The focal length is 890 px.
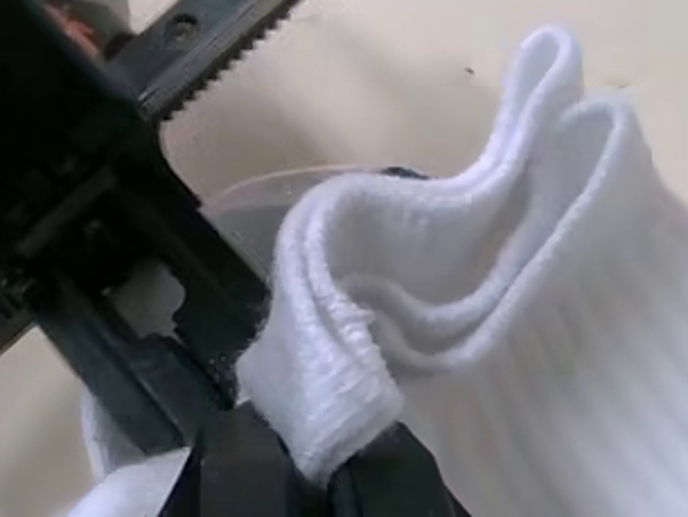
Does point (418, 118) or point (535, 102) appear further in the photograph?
point (418, 118)

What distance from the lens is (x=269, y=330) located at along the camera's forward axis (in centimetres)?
8.6

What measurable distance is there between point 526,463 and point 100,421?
2.71 inches

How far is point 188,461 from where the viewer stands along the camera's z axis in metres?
0.07

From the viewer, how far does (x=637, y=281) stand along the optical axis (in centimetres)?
11.9

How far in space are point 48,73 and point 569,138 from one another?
6.8 centimetres

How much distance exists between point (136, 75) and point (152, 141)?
11 millimetres

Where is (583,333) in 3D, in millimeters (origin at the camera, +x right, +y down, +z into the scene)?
(30, 10, 116)

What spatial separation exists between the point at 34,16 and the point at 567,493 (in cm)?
9.3

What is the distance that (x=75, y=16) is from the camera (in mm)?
141

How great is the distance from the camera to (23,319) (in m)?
0.14

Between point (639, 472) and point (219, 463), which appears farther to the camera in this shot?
point (639, 472)

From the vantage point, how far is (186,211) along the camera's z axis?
5.02 inches

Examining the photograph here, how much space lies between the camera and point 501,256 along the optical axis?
109 mm

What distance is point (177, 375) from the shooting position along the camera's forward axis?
12.0 cm

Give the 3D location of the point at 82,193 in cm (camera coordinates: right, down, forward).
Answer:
(-3.8, -0.9, 12.4)

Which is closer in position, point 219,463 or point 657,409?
point 219,463

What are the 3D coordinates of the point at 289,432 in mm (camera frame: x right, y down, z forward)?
(-5, 15, 76)

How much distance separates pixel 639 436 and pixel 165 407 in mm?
61

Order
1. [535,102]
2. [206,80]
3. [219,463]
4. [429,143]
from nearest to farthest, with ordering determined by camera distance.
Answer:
1. [219,463]
2. [535,102]
3. [206,80]
4. [429,143]

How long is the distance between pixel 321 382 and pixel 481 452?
0.04m

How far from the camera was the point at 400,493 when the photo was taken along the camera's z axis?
0.234 ft

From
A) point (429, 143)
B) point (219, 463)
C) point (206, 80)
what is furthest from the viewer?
point (429, 143)
